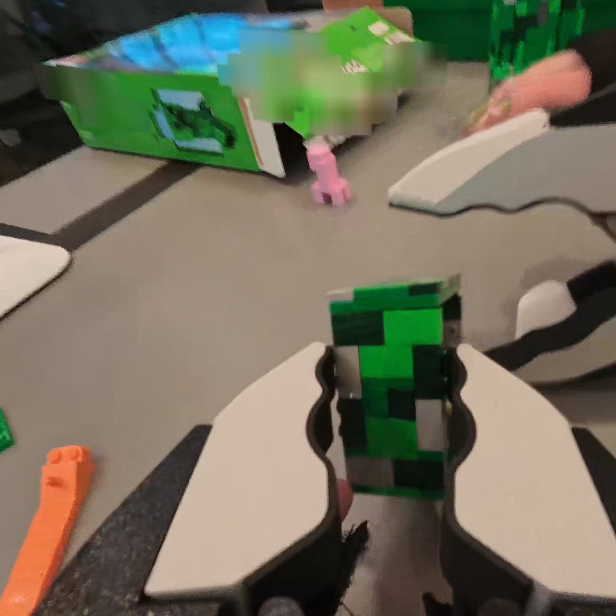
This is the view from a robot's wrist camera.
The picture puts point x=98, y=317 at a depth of 12.3 in.
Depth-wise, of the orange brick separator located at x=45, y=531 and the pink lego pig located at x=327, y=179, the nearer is the orange brick separator.
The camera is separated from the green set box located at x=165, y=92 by 17.2 in.
